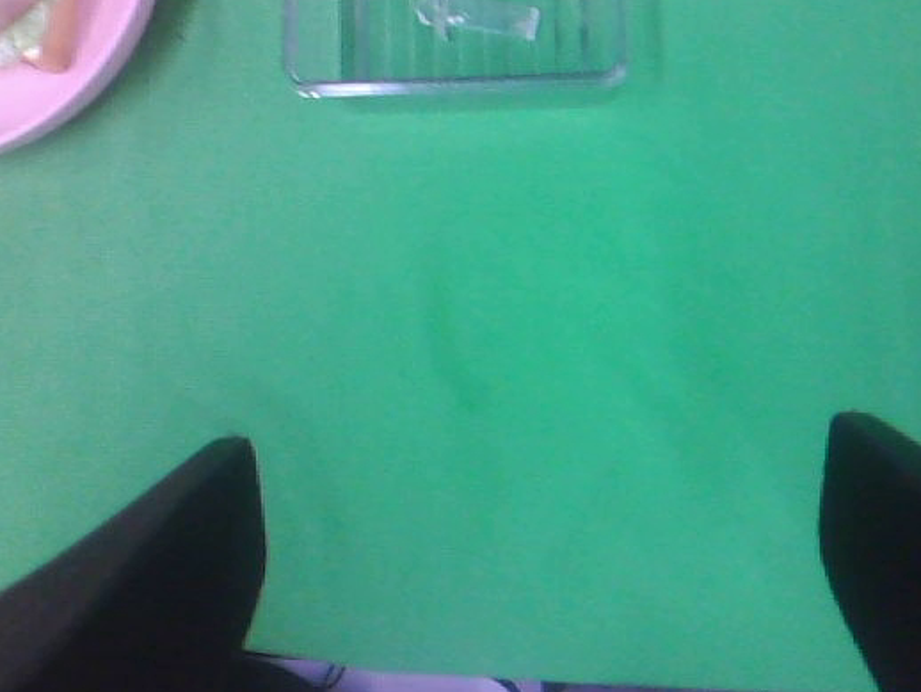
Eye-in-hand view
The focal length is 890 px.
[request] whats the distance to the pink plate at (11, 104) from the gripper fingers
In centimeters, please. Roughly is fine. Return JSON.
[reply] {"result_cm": 37}
